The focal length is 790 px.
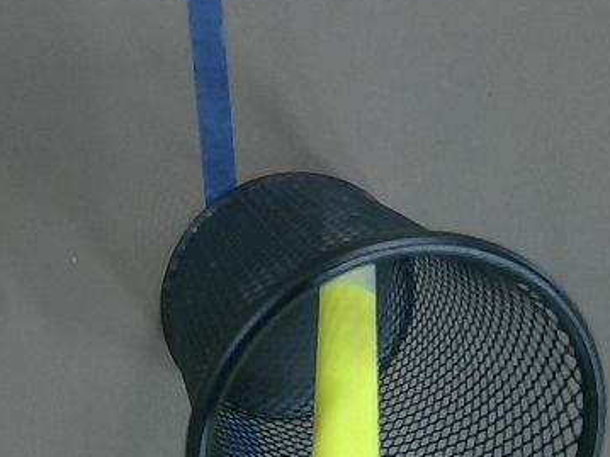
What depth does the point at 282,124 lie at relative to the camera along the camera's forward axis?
0.776ft

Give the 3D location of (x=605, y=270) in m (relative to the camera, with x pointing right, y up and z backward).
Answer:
(0.104, -0.015, -0.278)

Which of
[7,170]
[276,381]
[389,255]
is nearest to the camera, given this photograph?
[389,255]

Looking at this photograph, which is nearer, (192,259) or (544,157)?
(192,259)

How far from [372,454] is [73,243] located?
0.367ft

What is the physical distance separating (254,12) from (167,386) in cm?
11.7

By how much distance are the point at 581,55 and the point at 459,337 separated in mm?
102

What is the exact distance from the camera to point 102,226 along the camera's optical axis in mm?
230

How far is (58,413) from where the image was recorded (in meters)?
0.240

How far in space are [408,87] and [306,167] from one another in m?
0.040

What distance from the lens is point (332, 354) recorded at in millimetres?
180

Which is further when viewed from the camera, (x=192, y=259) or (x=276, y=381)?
(x=276, y=381)

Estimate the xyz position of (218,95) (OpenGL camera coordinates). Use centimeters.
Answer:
(-2.5, 3.9, -23.0)

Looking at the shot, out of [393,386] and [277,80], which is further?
[393,386]

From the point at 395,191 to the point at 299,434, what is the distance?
0.276 feet

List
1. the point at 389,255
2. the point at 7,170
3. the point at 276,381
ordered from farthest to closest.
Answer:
1. the point at 276,381
2. the point at 7,170
3. the point at 389,255

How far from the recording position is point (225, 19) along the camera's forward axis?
22.5 cm

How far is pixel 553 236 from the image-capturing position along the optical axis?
0.270m

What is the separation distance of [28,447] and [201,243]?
8.5cm

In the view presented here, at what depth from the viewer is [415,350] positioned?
252 millimetres

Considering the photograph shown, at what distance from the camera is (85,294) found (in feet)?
0.765

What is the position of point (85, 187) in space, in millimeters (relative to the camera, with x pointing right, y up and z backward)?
(-64, 12, -226)

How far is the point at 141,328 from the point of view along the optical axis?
24.0 centimetres
